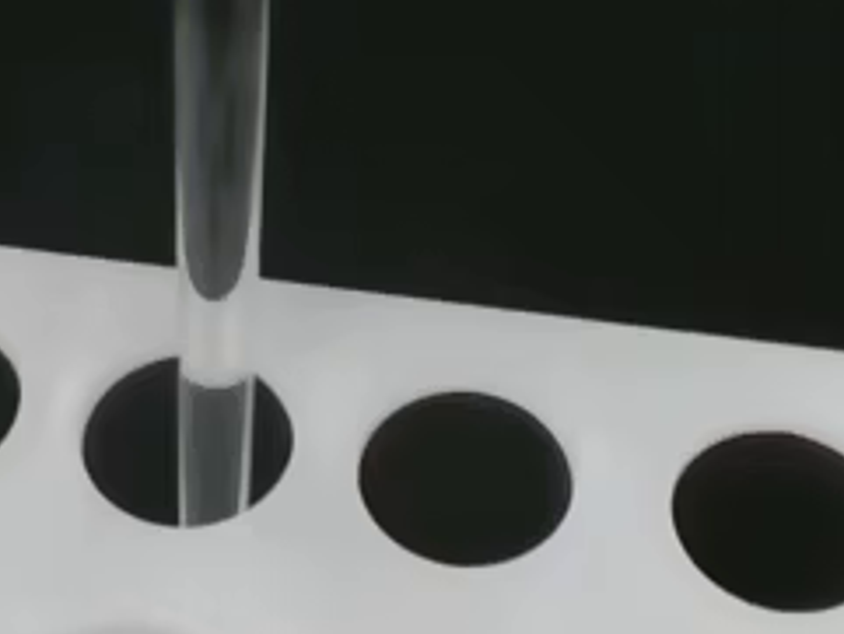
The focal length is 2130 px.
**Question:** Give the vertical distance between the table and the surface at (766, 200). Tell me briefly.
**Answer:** Relative to the table, the height of the surface at (766, 200) is 0 in.

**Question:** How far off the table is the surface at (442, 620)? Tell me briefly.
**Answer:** The surface at (442, 620) is 3 in above the table.

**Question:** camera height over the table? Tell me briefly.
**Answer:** The camera is 11 in above the table.

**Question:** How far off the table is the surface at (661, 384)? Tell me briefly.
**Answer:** The surface at (661, 384) is 3 in above the table.

